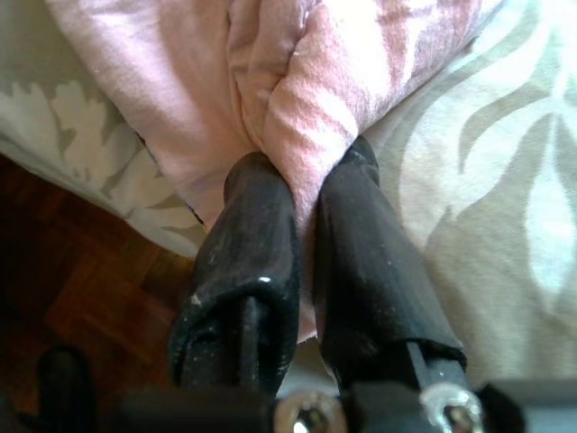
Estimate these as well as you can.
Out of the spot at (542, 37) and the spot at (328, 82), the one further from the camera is the spot at (542, 37).
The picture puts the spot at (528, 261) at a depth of 8.2 cm.
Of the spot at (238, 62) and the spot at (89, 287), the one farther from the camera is the spot at (89, 287).
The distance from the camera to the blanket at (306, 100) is 7.4 cm.
